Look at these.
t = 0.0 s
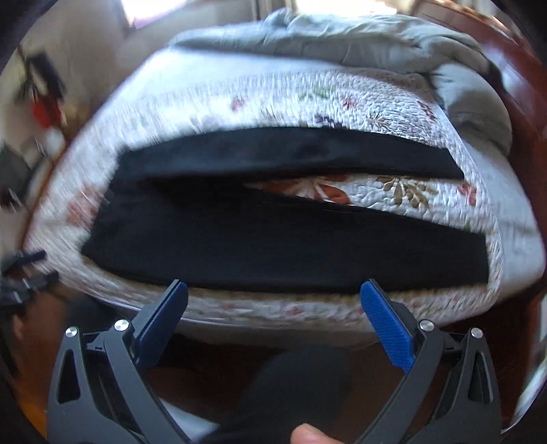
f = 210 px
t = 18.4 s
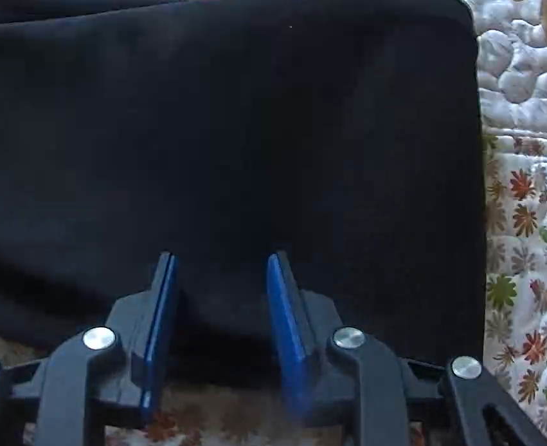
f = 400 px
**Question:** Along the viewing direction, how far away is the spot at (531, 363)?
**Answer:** Approx. 12.8 cm

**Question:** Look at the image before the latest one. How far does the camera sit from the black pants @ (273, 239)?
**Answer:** Approx. 26.8 cm

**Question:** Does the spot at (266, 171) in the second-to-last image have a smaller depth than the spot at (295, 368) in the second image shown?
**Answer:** No

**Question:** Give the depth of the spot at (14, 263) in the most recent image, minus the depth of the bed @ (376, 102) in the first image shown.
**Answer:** -28.5 cm

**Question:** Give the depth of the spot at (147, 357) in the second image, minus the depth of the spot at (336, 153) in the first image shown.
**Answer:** -24.9 cm

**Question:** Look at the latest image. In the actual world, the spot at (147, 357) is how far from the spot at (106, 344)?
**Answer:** Approx. 0.9 cm

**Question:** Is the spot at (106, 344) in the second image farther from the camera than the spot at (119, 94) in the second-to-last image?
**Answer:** No

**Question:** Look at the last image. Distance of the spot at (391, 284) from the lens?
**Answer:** Approx. 12.8 cm

